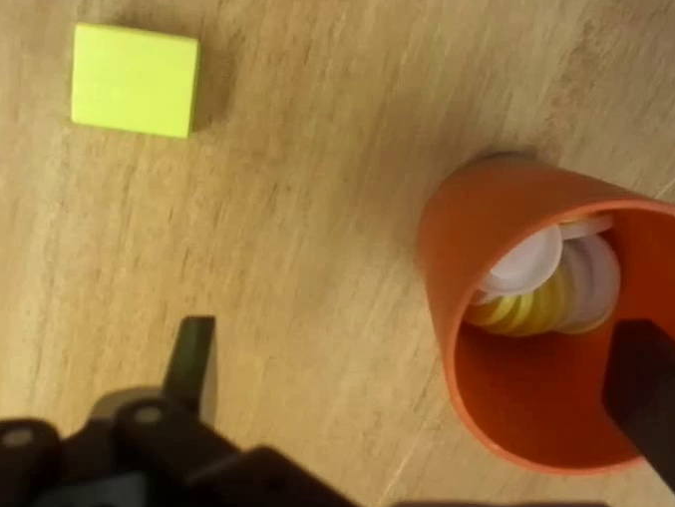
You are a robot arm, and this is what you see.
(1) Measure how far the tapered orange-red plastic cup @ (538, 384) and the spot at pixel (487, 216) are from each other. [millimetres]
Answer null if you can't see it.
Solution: ~62 mm
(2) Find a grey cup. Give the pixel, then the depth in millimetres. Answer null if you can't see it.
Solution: null
